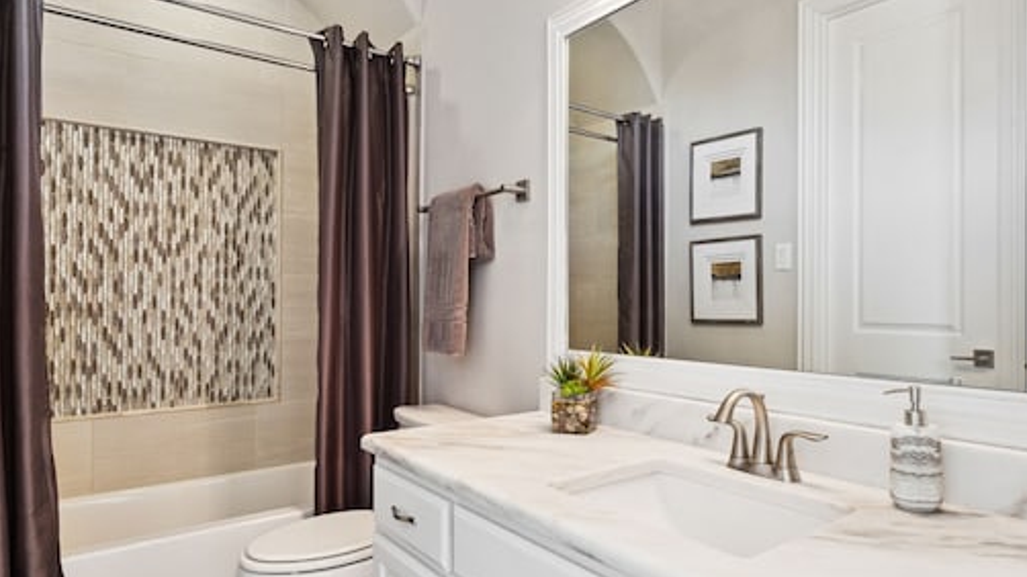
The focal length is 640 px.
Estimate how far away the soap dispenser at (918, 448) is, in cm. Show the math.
Edges: (913, 384), (918, 512)
Actual span ≈ 18.9 cm
Apparent span = √((918 − 913)² + (512 − 384)²) = 128 px
Depth = focal length × actual span ÷ apparent span = 640 × 18.9 ÷ 128 = 94.5 cm
